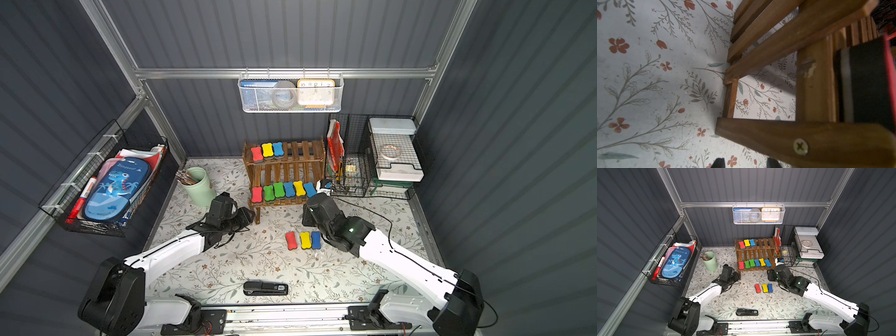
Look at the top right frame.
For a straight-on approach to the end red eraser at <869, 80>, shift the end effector 5.7 centimeters right and 7.1 centimeters up.
